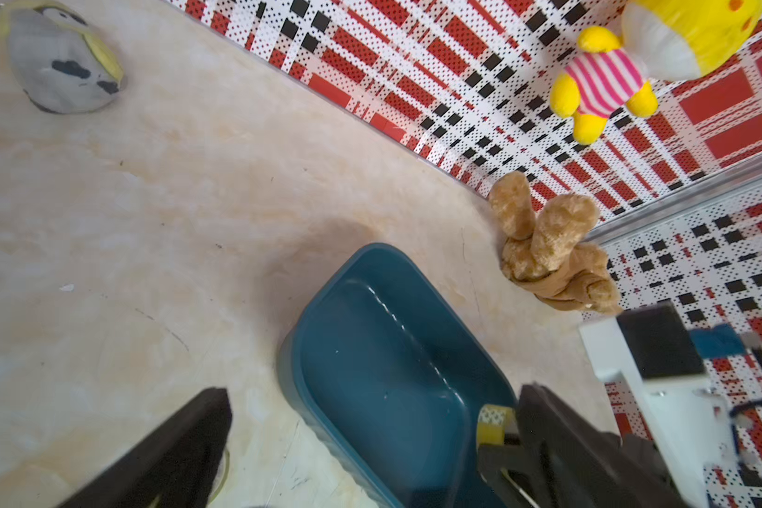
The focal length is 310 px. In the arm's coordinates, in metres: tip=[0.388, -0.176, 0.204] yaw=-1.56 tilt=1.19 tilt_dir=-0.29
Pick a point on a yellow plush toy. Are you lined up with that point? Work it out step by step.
Yellow plush toy: at (695, 8)
Going straight down, the gripper lands at: (213, 437)
Gap right in the image ~ 0.268 m
Gap up in the image ~ 0.318 m
Image right, in the arm's axes = (cos(yaw), sin(yaw)) = (cos(-1.56), sin(-1.56)) = (0.011, -1.000)
Image up, in the arm's axes = (-sin(yaw), cos(yaw)) = (1.000, 0.011)
Move = gap right * image right + gap up * image up = 0.268 * (0.011, -1.000) + 0.318 * (1.000, 0.011) = (0.321, -0.265) m
Target = tip + move = (0.388, -0.176) + (0.321, -0.265) = (0.709, -0.441) m
Distance to move = sqrt(0.321**2 + (-0.265)**2) = 0.416 m
Lined up (within 0.02 m)? 0.416 >= 0.02, so no
